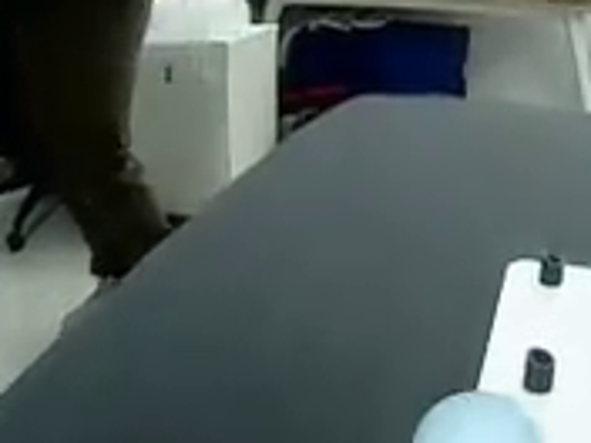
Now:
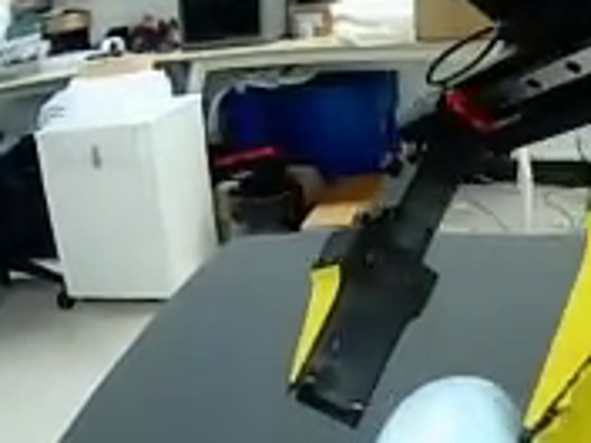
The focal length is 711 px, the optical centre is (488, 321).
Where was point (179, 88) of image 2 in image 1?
[256, 18]
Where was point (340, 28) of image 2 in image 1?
out of view
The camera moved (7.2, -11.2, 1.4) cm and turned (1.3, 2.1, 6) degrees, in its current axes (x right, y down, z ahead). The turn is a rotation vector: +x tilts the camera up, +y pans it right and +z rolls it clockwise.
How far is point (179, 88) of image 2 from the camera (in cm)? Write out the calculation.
Match in image 1: (256, 18)
Lens distortion: too large to triangulate
Estimated depth ≈ 245.0 cm
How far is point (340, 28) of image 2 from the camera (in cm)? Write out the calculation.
Match in image 1: out of view, so can't triangulate
Estimated depth ≈ 238.7 cm
